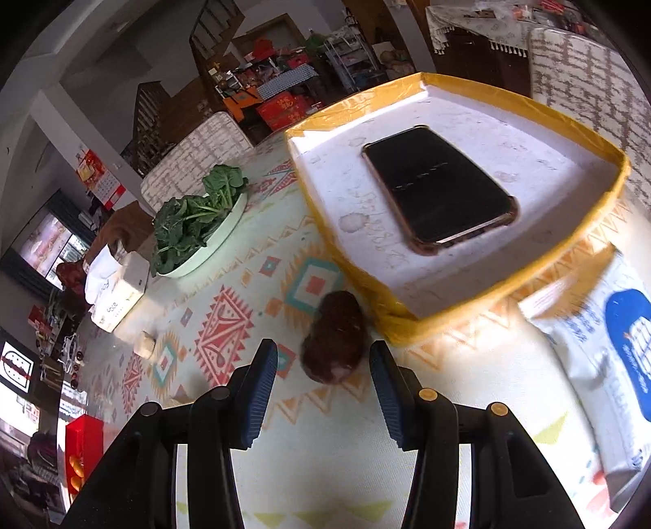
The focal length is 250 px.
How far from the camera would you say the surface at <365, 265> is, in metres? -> ~0.160m
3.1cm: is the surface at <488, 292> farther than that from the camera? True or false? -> true
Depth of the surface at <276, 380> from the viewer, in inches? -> ~5.8in
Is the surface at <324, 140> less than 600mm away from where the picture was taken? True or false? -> true
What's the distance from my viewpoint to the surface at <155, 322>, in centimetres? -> ~27.2cm
